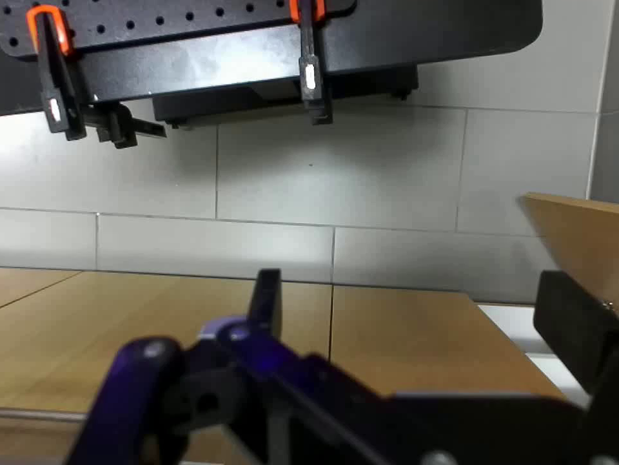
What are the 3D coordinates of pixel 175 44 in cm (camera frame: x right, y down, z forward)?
(-13.6, -19.1, 48.4)

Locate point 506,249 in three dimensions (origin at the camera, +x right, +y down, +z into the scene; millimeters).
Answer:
(464, 40, 1105)

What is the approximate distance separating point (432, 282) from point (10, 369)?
33.59 inches

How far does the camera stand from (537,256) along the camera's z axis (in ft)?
3.623

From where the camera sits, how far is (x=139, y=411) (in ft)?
0.292

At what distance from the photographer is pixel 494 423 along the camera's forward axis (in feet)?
0.287

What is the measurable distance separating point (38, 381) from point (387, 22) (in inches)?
21.65

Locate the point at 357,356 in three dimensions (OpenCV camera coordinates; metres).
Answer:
(0.068, 0.174, 0.662)

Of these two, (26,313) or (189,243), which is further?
(189,243)

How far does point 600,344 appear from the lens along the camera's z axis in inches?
4.85

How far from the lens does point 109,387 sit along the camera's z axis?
96mm

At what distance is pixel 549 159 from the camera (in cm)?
107.0

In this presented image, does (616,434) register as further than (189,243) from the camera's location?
No

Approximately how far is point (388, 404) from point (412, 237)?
3.449 ft

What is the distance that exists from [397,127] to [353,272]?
1.156ft

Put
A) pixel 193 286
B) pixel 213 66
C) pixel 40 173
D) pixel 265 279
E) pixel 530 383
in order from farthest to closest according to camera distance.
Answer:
pixel 40 173 → pixel 193 286 → pixel 530 383 → pixel 213 66 → pixel 265 279

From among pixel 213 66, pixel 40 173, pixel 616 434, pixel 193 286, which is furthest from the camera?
pixel 40 173

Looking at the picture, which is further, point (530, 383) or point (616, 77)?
point (616, 77)

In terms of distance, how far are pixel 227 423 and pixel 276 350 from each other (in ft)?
0.084

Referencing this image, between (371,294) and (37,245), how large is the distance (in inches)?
31.92

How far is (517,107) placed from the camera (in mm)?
1055

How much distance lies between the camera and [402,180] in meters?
1.091

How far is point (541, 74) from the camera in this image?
3.419ft
